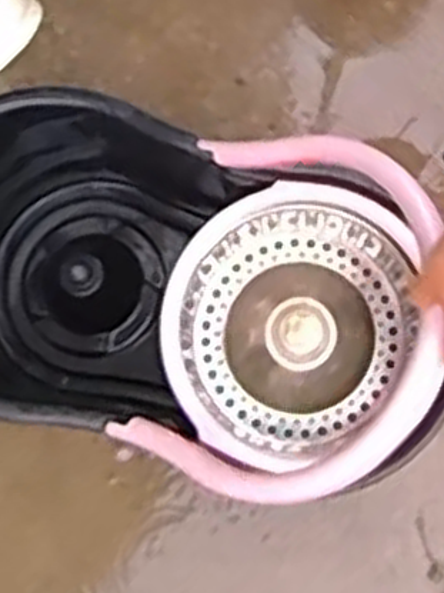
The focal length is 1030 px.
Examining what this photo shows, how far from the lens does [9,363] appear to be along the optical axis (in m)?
0.97

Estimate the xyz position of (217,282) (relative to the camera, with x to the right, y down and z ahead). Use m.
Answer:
(-0.003, -0.013, 0.894)

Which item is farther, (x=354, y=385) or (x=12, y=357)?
(x=12, y=357)

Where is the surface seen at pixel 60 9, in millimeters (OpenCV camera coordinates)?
(-165, -293, 1041)

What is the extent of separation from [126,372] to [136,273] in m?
0.10

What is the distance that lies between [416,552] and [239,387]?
9.11 inches

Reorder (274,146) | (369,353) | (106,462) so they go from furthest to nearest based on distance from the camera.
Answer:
(106,462), (369,353), (274,146)

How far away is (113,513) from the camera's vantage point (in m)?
0.95

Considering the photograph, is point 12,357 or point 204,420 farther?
point 12,357

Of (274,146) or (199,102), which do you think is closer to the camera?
(274,146)

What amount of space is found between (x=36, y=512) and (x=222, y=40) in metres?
0.47

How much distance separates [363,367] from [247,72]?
1.079 ft

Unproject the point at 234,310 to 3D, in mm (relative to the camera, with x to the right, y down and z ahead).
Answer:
(11, 11, 893)

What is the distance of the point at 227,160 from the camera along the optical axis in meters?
0.78

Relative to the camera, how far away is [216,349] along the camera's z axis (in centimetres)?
89.1

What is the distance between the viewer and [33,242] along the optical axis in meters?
1.00

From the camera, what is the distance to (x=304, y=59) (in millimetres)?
1012

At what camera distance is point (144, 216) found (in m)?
1.00

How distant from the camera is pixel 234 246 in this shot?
0.89 metres

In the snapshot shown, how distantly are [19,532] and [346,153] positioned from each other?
472 millimetres

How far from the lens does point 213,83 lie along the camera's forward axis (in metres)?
1.01

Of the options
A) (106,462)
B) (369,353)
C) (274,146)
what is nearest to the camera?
(274,146)

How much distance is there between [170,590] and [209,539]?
0.176 feet
